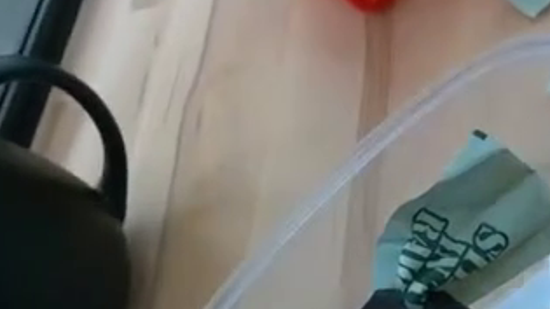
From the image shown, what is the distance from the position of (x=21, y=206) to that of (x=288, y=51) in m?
0.127

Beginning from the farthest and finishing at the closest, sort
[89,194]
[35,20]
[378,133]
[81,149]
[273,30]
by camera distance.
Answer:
[35,20] > [81,149] > [273,30] > [89,194] > [378,133]

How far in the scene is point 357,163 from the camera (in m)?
0.212

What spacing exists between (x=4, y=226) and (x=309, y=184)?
106mm

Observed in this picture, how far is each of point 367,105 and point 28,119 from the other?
233mm

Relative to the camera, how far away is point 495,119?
18.5cm

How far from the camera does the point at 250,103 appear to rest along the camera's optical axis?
0.264 m

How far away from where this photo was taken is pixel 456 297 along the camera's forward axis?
100 millimetres

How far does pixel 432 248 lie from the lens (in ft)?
0.338

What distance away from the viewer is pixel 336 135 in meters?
0.225

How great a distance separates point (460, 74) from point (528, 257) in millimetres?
113

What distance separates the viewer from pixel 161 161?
0.284m

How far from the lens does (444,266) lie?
10.1 cm

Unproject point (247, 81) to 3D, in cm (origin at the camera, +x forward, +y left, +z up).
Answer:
(27.3, 1.2, 3.4)

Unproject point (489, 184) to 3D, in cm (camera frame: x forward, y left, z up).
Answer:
(10.4, -4.1, -0.5)

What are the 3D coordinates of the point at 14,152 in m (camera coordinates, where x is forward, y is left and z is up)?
(0.228, 0.095, 0.000)

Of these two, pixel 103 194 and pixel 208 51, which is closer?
pixel 103 194

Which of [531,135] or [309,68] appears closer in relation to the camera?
[531,135]

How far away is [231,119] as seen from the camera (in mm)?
267

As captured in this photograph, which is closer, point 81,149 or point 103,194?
point 103,194

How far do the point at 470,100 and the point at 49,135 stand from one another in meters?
0.257

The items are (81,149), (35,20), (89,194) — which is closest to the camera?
(89,194)

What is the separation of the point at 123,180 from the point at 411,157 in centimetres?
12.5
